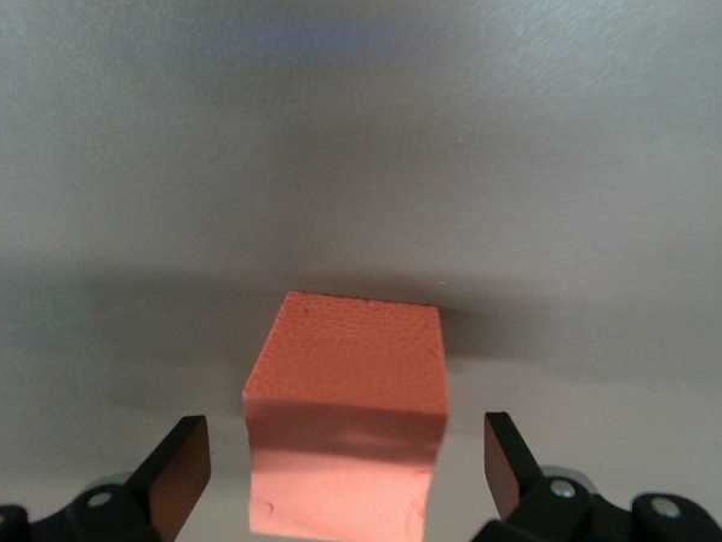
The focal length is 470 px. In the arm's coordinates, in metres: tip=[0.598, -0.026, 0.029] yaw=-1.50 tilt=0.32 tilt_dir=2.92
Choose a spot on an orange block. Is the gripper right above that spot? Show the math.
Orange block: pixel (347, 393)
Where the gripper would land: (347, 423)
Error right in the picture ≈ 0.003 m
Error up in the picture ≈ 0.024 m
Picture right, in the arm's axes = (cos(yaw), sin(yaw)) = (cos(-1.50), sin(-1.50)) = (0.071, -0.997)
Picture up, in the arm's axes = (-sin(yaw), cos(yaw)) = (0.997, 0.071)
Move = error right · picture right + error up · picture up = 0.003 · (0.071, -0.997) + 0.024 · (0.997, 0.071) = (0.024, -0.001) m
Target = tip + move = (0.598, -0.026) + (0.024, -0.001) = (0.622, -0.027) m
Length of the move = √(0.024² + (-0.001)²) = 0.024 m
Lined up (within 0.02 m)? 0.024 ≥ 0.02, so no
